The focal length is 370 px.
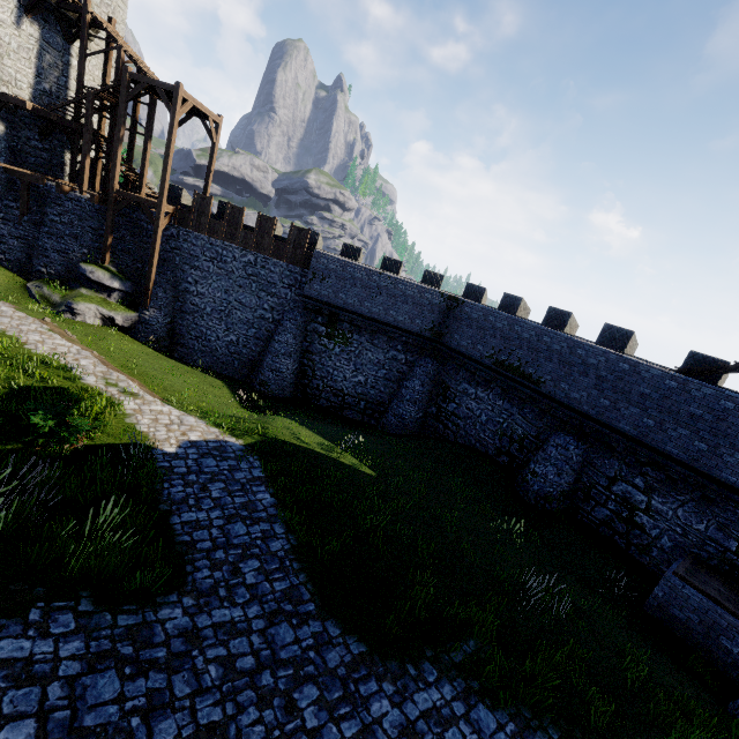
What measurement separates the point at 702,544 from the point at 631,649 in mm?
5670

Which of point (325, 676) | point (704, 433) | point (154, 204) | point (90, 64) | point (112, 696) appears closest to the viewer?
point (112, 696)

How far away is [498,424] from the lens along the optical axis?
17984mm

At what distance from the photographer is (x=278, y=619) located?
7.11 metres

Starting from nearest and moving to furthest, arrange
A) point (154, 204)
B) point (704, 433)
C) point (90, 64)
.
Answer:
1. point (704, 433)
2. point (154, 204)
3. point (90, 64)

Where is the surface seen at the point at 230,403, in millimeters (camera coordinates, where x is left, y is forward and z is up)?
(6713, 17828, -1644)

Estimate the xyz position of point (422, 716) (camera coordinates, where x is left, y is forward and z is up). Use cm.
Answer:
(-90, 631, -592)

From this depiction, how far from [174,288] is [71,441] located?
15.5 m

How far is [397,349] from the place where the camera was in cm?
2162

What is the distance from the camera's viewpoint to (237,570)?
25.7 ft

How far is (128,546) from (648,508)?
628 inches

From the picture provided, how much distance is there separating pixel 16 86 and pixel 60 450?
24593mm

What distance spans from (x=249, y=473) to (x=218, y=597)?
4.14m

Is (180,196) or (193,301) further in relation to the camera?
(180,196)

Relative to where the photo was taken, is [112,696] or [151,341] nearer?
[112,696]

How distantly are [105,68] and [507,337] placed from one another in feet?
95.0

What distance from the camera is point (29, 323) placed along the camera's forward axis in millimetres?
15820

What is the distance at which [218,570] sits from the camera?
7.68 m

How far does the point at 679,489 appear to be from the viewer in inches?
497

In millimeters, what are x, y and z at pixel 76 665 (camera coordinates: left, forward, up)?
(3992, 5039, -4039)

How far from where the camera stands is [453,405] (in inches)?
792

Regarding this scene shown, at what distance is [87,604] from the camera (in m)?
5.87
